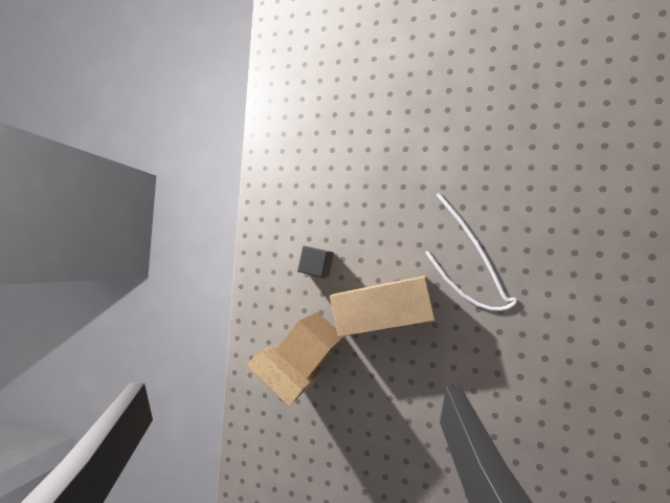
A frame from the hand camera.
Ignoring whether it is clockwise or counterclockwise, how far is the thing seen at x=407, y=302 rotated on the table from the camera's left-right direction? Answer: roughly 12 degrees
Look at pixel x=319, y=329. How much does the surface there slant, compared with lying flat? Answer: roughly 90 degrees
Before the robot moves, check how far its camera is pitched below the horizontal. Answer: roughly 76 degrees
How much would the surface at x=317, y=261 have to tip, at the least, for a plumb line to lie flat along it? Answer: roughly 89 degrees
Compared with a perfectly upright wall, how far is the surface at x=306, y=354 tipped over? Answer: roughly 90 degrees
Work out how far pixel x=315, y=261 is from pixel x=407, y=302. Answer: roughly 10.7 cm
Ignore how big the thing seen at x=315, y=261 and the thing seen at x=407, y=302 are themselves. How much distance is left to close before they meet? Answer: roughly 2.1 cm
